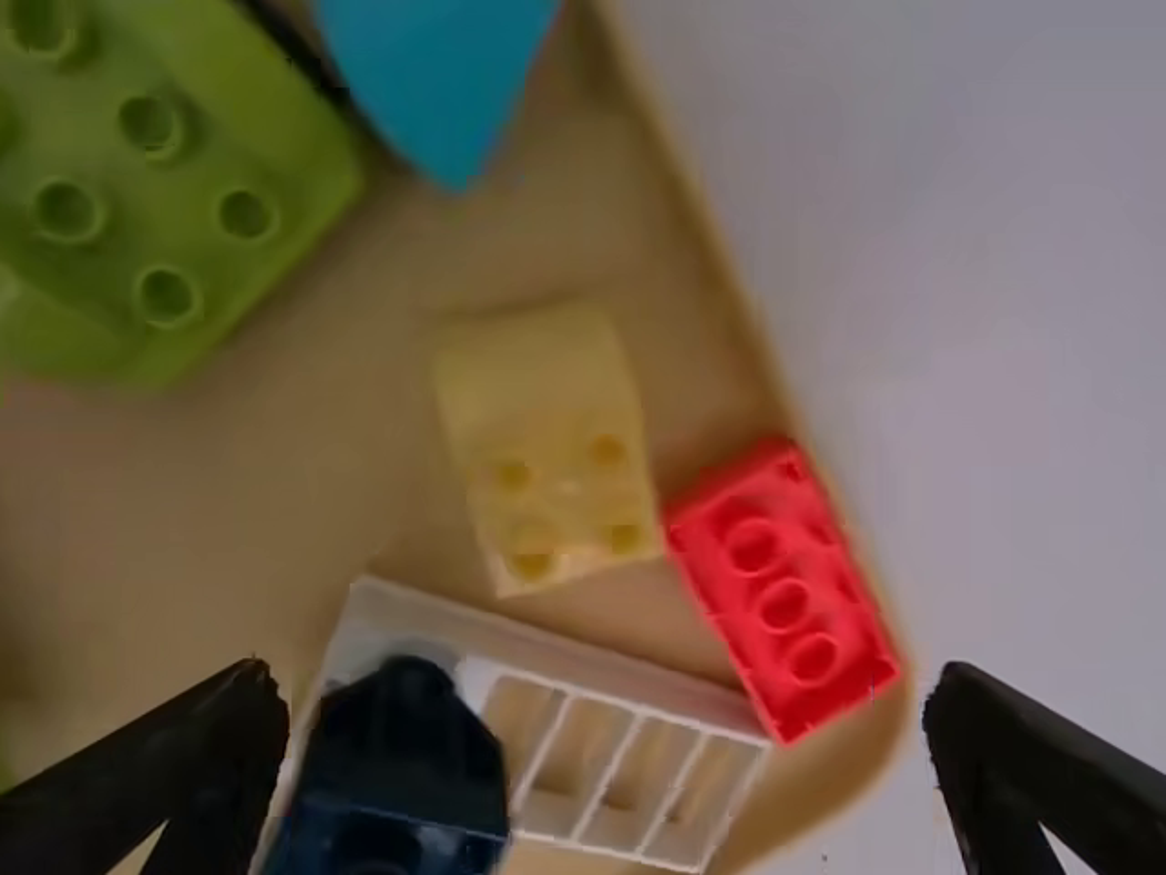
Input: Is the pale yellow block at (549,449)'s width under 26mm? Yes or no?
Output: no
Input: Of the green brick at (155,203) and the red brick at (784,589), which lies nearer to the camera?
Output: Pretty sure it's the green brick.
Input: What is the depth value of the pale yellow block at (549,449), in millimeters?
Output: Depth: 132mm.
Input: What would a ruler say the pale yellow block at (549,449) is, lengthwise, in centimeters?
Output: 5cm.
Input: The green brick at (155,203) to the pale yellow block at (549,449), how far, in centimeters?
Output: I get 7cm.
